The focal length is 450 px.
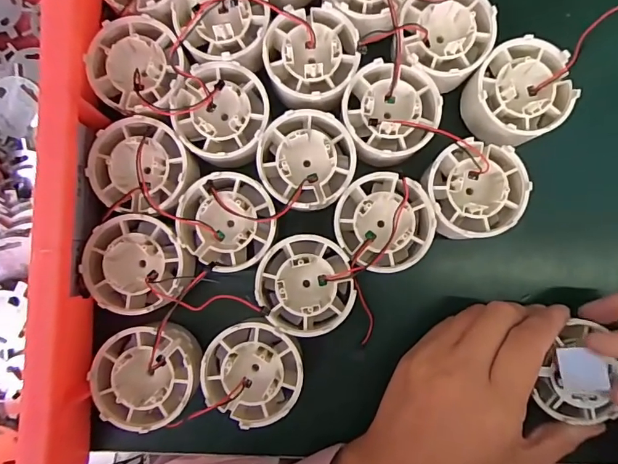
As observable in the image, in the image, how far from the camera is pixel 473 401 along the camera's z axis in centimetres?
20.2

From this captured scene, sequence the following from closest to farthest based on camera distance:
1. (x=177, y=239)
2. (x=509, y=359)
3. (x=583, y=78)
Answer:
1. (x=509, y=359)
2. (x=177, y=239)
3. (x=583, y=78)

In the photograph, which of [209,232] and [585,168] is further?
[585,168]

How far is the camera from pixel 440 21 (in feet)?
0.823

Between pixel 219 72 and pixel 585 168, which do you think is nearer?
pixel 219 72

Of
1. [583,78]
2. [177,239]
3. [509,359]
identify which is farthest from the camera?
[583,78]

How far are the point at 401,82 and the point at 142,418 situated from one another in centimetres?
23.0

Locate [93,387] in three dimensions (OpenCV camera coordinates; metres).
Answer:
(-0.110, 0.079, 0.230)

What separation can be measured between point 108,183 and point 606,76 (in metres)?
0.319

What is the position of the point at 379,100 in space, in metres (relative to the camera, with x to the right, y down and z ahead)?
(0.040, -0.073, 0.250)

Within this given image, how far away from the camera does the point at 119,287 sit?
0.234 metres

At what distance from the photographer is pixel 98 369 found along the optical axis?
0.757 feet

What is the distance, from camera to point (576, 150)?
30.2 cm

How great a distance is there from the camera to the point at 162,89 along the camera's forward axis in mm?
244

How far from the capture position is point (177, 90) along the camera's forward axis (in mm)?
239

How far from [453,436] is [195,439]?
0.699 feet

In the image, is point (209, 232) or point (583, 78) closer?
point (209, 232)

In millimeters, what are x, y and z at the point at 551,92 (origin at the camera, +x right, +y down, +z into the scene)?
(130, -75, 241)

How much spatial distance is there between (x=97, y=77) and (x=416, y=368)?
0.743 ft

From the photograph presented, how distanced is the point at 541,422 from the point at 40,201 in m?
0.263

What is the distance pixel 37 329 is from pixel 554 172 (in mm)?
314

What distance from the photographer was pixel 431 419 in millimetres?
213

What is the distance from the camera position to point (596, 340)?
0.214m
